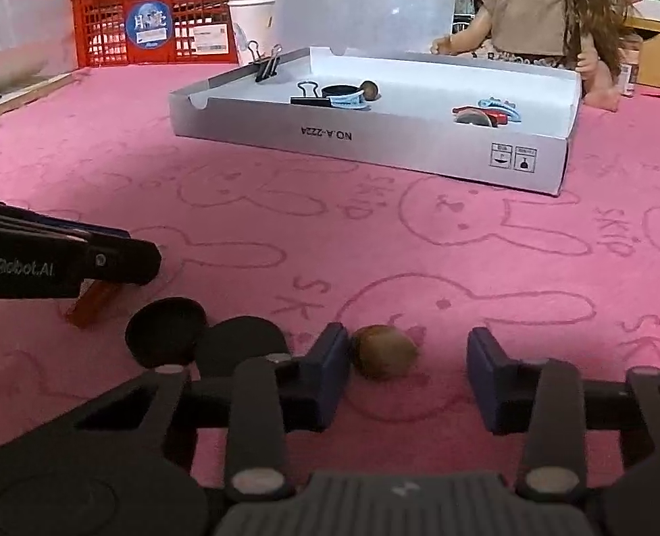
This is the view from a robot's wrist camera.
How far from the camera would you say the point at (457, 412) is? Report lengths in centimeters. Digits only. 15.3
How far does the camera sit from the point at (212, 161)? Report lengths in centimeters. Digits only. 33.5
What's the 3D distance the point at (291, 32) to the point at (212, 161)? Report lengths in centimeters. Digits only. 31.5
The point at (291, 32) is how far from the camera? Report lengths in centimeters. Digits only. 56.6
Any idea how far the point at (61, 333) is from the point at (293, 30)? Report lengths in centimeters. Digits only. 49.1
